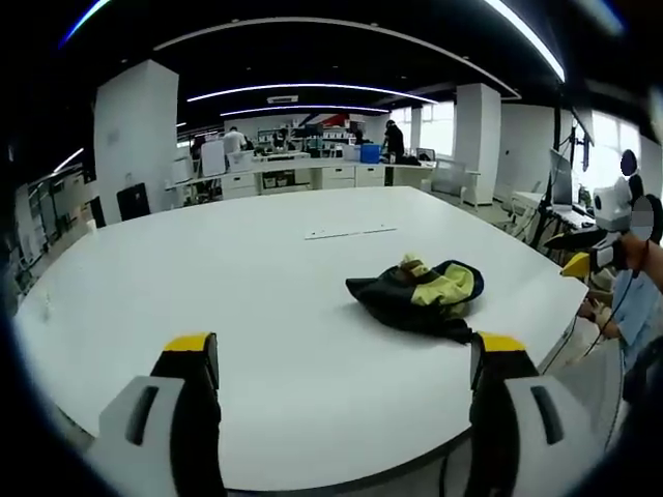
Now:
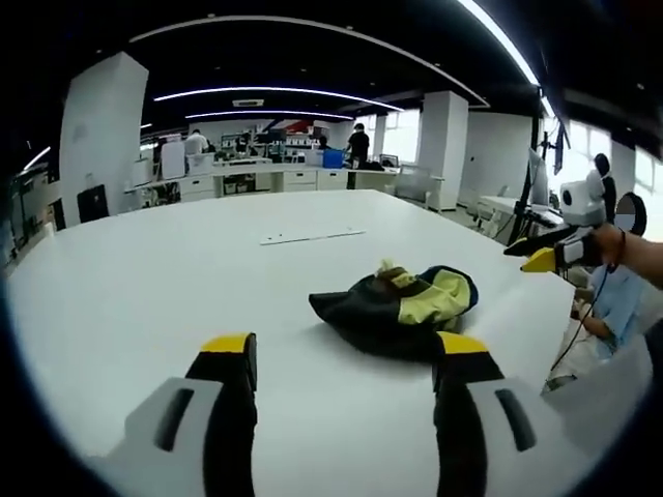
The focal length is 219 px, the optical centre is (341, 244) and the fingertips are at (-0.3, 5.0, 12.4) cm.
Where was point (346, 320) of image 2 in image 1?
[372, 300]
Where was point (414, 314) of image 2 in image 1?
[424, 297]
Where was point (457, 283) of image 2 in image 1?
[463, 275]
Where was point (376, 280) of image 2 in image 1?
[399, 270]
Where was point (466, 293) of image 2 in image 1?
[470, 284]
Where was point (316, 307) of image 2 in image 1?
[351, 288]
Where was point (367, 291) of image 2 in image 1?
[390, 279]
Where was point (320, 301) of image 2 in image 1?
[354, 284]
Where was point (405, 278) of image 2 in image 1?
[420, 268]
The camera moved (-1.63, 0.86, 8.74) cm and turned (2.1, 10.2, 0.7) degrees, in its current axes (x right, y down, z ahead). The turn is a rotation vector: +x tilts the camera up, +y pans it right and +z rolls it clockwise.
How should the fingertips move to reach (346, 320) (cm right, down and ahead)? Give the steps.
In image 1: (372, 300)
Lens distortion: too large to triangulate
Estimated depth ≈ 25.2 cm
Right of the camera ≈ 0.6 cm
Down from the camera ≈ 9.1 cm
From the fingertips = (right, down, depth) − fingertips = (0.6, 9.1, 25.2) − (-0.3, 5.0, 12.4) = (0.9, 4.1, 12.8) cm
Between the fingers? no
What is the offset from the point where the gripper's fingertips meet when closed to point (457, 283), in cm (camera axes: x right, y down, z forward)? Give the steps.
In image 1: (463, 275)
Lens distortion: too large to triangulate
Estimated depth ≈ 29.2 cm
Right of the camera ≈ 17.4 cm
Down from the camera ≈ 5.8 cm
From the fingertips = (right, down, depth) − fingertips = (17.4, 5.8, 29.2) − (-0.3, 5.0, 12.4) = (17.7, 0.8, 16.8) cm
Between the fingers? no
